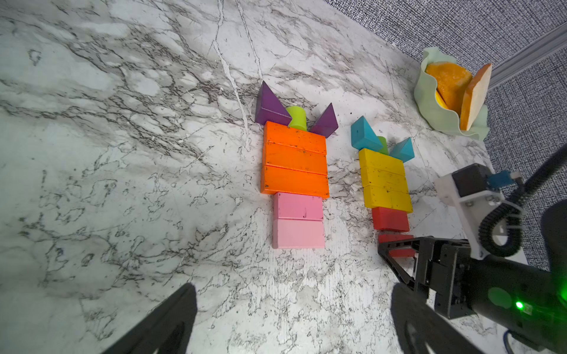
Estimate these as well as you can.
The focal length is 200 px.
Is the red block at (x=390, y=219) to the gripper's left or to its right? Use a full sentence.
The red block at (x=390, y=219) lies to the gripper's right.
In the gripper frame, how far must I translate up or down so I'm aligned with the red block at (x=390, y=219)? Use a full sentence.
The gripper's vertical error to the red block at (x=390, y=219), expressed in its own frame, is 0.090 meters down.
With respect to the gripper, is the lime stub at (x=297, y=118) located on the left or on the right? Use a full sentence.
The lime stub at (x=297, y=118) lies to the gripper's right.
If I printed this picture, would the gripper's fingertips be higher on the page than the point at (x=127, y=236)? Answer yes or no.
No.
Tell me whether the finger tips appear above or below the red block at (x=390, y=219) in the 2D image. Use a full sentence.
The finger tips appear below the red block at (x=390, y=219) in the 2D image.
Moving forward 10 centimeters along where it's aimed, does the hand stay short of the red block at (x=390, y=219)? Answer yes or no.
yes
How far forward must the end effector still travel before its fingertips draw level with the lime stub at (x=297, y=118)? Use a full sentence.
For the fingertips to be even with the lime stub at (x=297, y=118), the arm must advance 0.214 meters.
